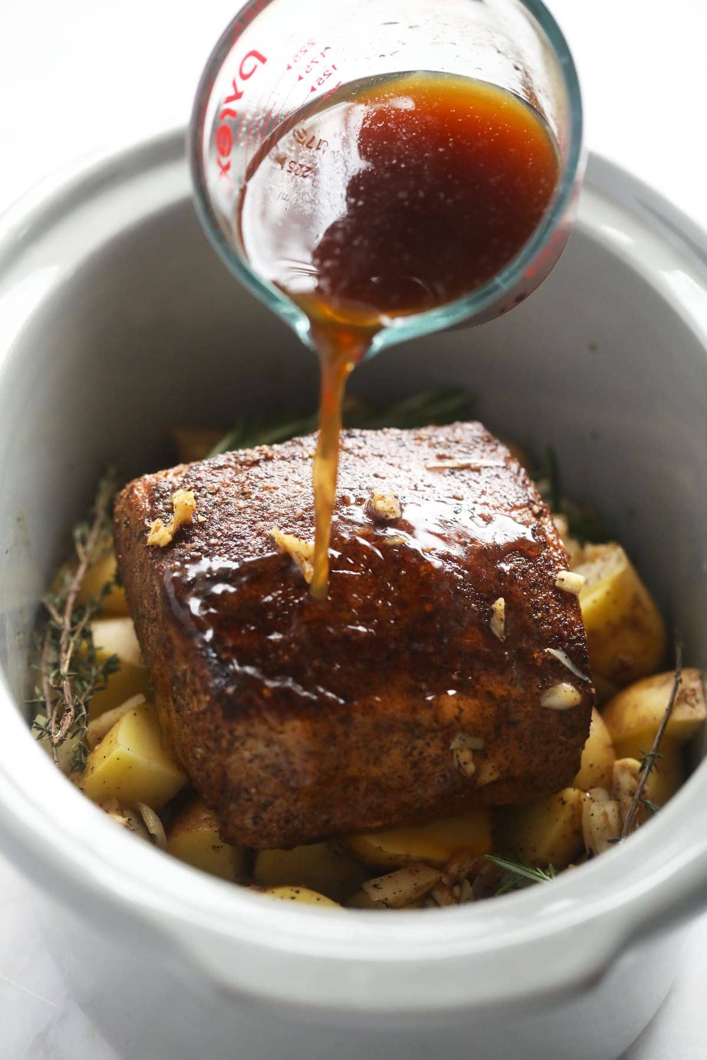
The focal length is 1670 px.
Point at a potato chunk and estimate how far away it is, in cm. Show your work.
Position in the image: (424, 841)
Endpoints: (350, 853), (490, 830)
Size in the image = sqrt((490 - 350)^2 + (853 - 830)^2) = 142 px
Physical size: about 3.9 cm
Depth = focal length * physical size / size in the image = 1670 * 3.9 / 142 = 45.9 cm
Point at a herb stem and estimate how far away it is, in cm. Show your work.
Position in the image: (655, 745)
Endpoints: (623, 838), (679, 637)
Size in the image = sqrt((679 - 623)^2 + (838 - 637)^2) = 209 px
Physical size: about 5.8 cm
Depth = focal length * physical size / size in the image = 1670 * 5.8 / 209 = 46.3 cm
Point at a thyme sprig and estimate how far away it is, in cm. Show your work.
Position in the image: (74, 639)
Endpoints: (58, 764), (104, 476)
Size in the image = sqrt((104 - 58)^2 + (764 - 476)^2) = 292 px
Physical size: about 8.8 cm
Depth = focal length * physical size / size in the image = 1670 * 8.8 / 292 = 50.3 cm
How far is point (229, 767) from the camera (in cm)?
42.8
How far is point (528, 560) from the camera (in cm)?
46.1
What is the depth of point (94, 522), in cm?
55.2
